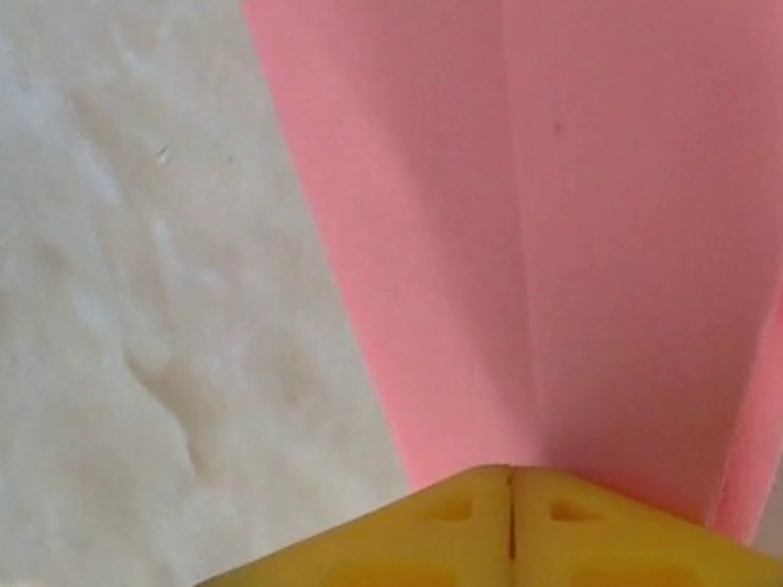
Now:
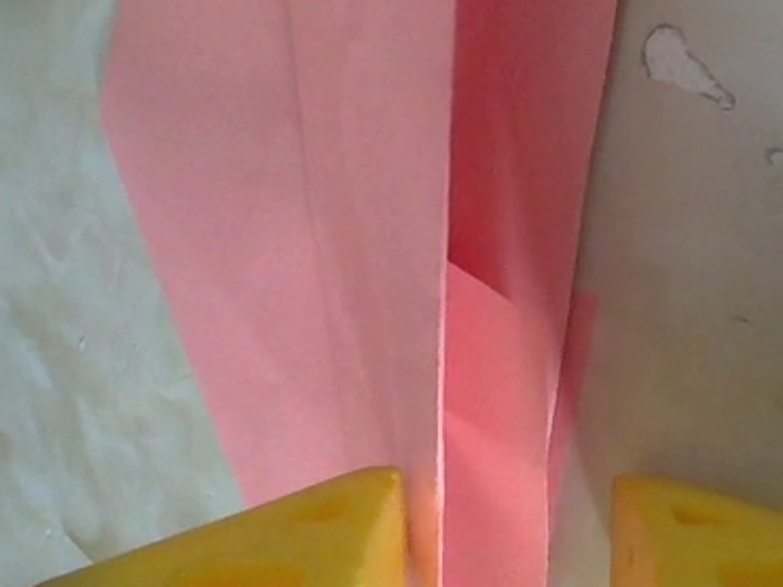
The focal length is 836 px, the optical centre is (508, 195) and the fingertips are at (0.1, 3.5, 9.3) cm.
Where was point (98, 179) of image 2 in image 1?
out of view
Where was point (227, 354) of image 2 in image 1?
[354, 178]
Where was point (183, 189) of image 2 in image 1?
out of view
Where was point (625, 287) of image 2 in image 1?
out of view
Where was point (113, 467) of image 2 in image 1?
[192, 296]
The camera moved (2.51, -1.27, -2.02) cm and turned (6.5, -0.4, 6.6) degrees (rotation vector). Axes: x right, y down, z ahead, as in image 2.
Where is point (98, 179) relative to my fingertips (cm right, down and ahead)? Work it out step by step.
In image 1: out of view, so can't triangulate
Depth ≈ 15.0 cm
Right of the camera = (x - centre x) · depth / focal length = (98 - 508) · 15.0 / 836 = -7.4 cm
Down from the camera = (y - centre y) · depth / focal length = (179 - 195) · 15.0 / 836 = -0.3 cm
From the fingertips = (right, down, depth) - fingertips = (-7.4, -0.3, 15.0) - (0.1, 3.5, 9.3) = (-7.5, -3.8, 5.7) cm
If I closed now, would that point be between the fingertips? no
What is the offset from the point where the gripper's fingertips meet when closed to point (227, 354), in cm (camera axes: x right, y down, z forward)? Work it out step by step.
In image 1: (354, 178)
Lens distortion: small
Corrected for the turn = (354, 178) rotated by (-6.5, 0.4, -6.6) degrees = (364, 290)
Disparity in x = 364 - 227 = 137 px
Pixels from centre = 364 - 508 = -144 px
Depth = (focal length · move right - pixels from centre · move ahead) / disparity = (836 · 2.51 - (-144) · (-2.02)) / 137 = (2098.36 - 290.88) / 137 = 1807.48 / 137 = 13.2 cm
Right of the camera = (x - centre x) · depth / focal length = (227 - 508) · 13.2 / 836 = -4.4 cm
Down from the camera = (y - centre y) · depth / focal length = (354 - 195) · 13.2 / 836 = 2.5 cm
From the fingertips = (right, down, depth) - fingertips = (-4.4, 2.5, 13.2) - (0.1, 3.5, 9.3) = (-4.5, -1.0, 3.9) cm
If I closed now, would that point be between the fingertips? no
